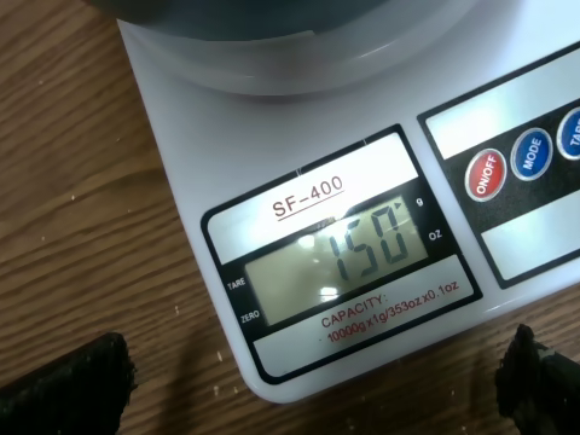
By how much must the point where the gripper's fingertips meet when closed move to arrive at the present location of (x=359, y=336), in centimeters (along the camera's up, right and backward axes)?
(0.0, 1.2, -1.5)

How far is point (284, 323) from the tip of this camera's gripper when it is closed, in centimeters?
2.2

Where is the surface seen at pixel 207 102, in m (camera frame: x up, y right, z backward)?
(0.038, -0.027, -0.131)

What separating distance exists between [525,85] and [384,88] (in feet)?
0.133

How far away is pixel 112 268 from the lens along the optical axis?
0.495 feet

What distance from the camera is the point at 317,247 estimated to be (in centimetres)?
11.6

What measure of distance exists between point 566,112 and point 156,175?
140 millimetres

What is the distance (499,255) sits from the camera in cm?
10.5

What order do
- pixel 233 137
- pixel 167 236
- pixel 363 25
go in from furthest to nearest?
pixel 167 236, pixel 233 137, pixel 363 25

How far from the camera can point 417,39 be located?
0.108 meters

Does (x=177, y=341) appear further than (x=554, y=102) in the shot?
Yes

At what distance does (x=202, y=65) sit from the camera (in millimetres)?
117

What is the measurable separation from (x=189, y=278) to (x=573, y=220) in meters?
0.123

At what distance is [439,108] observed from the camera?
11.3 cm

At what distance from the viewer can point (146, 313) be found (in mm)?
144

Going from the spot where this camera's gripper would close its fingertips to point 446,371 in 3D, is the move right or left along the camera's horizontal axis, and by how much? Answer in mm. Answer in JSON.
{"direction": "right", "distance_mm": 40}

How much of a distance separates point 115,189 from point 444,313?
12.8 cm

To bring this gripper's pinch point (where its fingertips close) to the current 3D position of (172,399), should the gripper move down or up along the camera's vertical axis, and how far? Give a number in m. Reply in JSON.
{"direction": "down", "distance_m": 0.027}

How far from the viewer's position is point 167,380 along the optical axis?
13.7 cm

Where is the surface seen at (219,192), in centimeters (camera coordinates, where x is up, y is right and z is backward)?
(0.8, -2.2, -12.4)

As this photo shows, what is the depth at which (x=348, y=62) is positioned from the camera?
0.356 ft

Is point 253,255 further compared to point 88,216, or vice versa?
point 88,216

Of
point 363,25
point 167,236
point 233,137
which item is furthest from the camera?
point 167,236

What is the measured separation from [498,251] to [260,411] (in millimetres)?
89

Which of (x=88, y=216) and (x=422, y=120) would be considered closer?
(x=422, y=120)

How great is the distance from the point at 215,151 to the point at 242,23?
0.149 ft

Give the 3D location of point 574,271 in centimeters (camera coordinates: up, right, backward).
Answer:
(-1.5, 7.8, -10.1)
